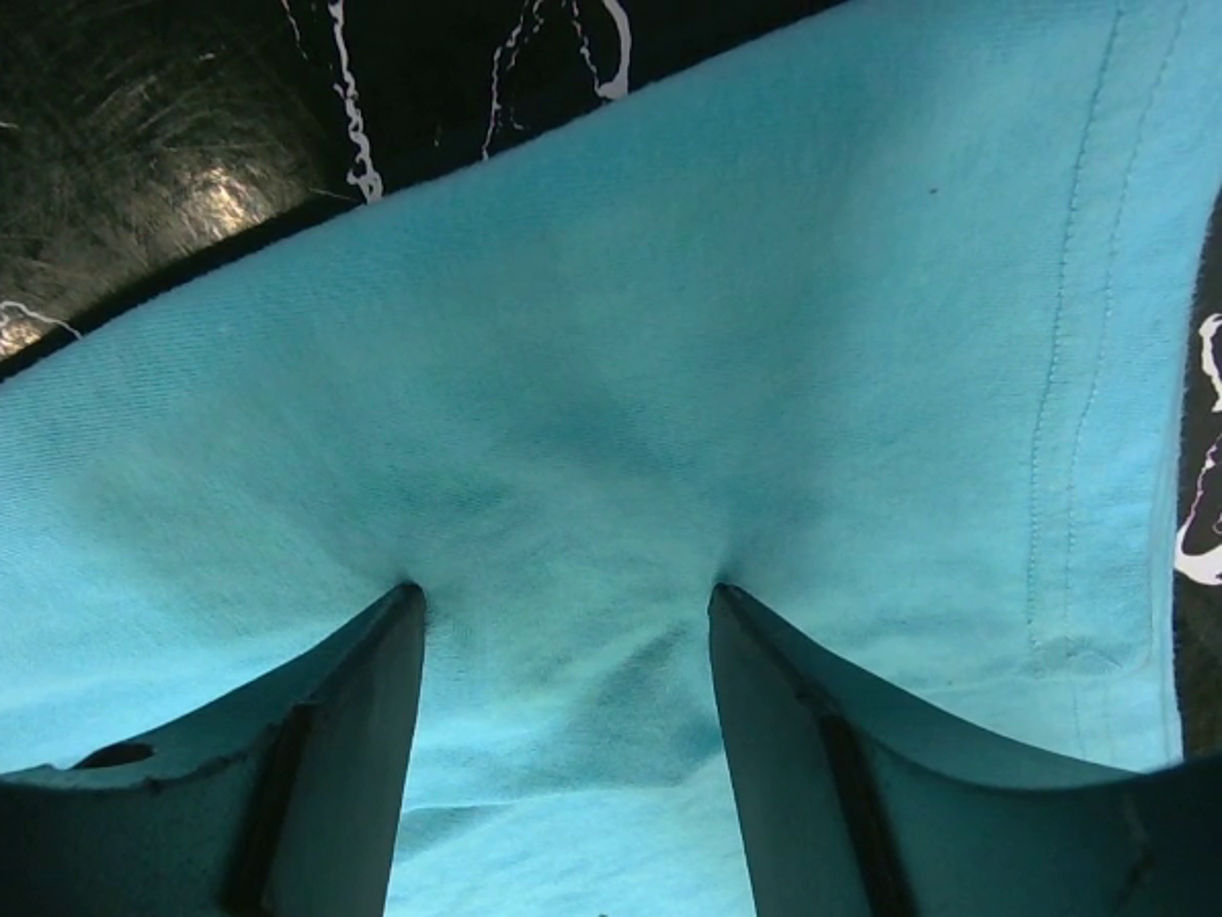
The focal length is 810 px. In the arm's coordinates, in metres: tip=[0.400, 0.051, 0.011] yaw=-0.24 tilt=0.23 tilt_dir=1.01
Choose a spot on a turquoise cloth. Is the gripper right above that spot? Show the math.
Turquoise cloth: pixel (815, 327)
Spot straight below the gripper: (564, 605)
Error right in the image: about 0.037 m
Error up in the image: about 0.055 m
Image right, in the arm's axes = (cos(yaw), sin(yaw)) = (cos(-0.24), sin(-0.24)) = (0.971, -0.238)
Image up, in the arm's axes = (-sin(yaw), cos(yaw)) = (0.238, 0.971)
Move = error right * image right + error up * image up = 0.037 * (0.971, -0.238) + 0.055 * (0.238, 0.971) = (0.049, 0.045) m
Target = tip + move = (0.400, 0.051) + (0.049, 0.045) = (0.449, 0.096) m
Length of the move = sqrt(0.049^2 + 0.045^2) = 0.067 m
Lined up (within 0.02 m)? 0.067 >= 0.02, so no
